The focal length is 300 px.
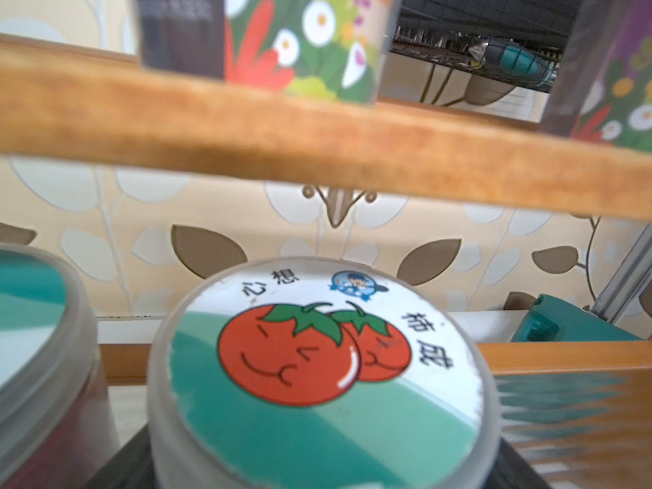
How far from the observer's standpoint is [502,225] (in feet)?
1.61

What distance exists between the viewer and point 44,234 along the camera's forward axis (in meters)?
0.34

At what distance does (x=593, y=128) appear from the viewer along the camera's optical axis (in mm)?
86

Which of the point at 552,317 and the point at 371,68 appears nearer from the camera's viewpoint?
the point at 371,68

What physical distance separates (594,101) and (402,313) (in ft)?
0.25

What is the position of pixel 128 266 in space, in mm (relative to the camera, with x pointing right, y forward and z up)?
(-259, 384, -27)

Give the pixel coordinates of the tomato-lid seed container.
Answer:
[321,378]

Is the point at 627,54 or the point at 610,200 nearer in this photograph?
the point at 610,200

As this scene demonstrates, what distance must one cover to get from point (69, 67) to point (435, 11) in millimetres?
218

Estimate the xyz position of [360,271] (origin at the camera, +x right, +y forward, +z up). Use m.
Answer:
(0.011, 0.100, -0.009)

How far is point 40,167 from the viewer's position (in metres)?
0.32

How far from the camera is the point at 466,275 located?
1.718ft

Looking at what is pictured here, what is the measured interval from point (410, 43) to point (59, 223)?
41.1 centimetres

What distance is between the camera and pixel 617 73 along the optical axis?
0.08m

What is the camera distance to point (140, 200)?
352mm

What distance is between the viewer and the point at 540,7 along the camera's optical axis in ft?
0.64

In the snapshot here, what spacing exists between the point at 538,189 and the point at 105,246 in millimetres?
447

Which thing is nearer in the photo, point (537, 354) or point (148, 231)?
point (537, 354)
